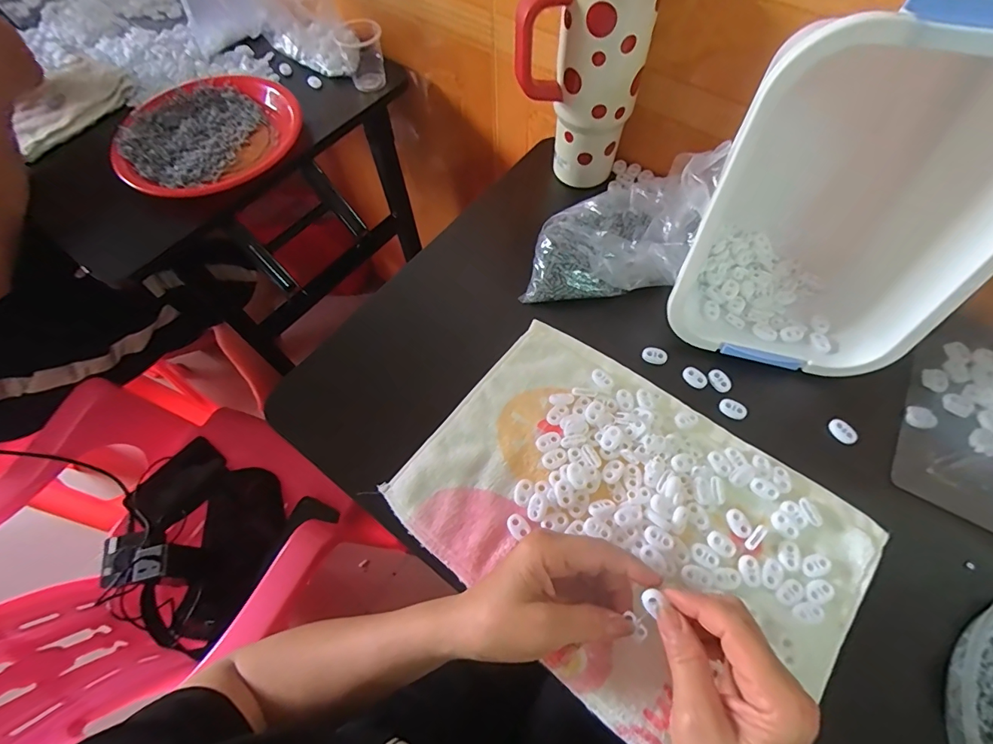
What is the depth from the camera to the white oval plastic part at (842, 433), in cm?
38.8
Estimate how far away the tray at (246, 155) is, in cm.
59.6
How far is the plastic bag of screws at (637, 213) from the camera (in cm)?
42.9
